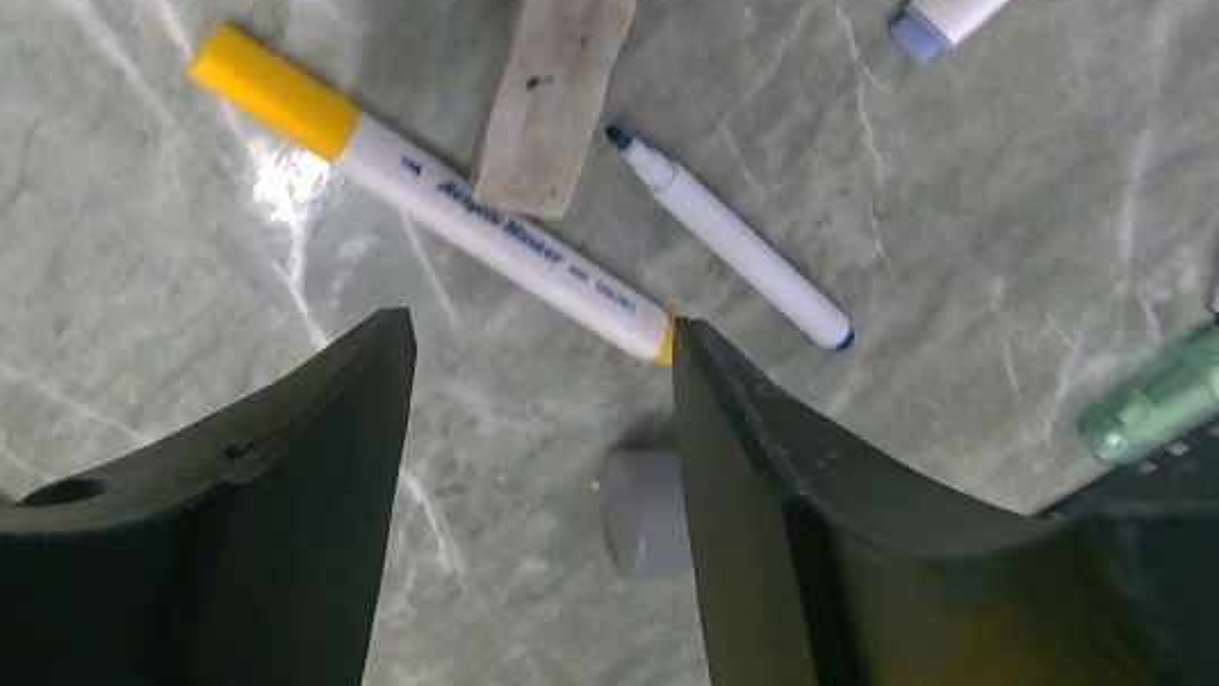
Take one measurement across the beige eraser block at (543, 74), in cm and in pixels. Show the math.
Real size ≈ 1.9 cm
Edges: (509, 64), (604, 94)
Size in the image = √((604 − 509)² + (94 − 64)²) = 100 px
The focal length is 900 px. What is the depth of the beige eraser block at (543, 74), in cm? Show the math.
Depth = focal length × real size ÷ size in the image = 900 × 1.9 ÷ 100 = 17.1 cm
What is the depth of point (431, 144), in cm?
18.6
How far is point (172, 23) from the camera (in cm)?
16.4
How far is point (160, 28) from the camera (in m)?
0.164
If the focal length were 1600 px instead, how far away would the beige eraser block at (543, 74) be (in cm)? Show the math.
Depth = focal length × real size ÷ size in the image = 1600 × 1.9 ÷ 100 = 30.4 cm
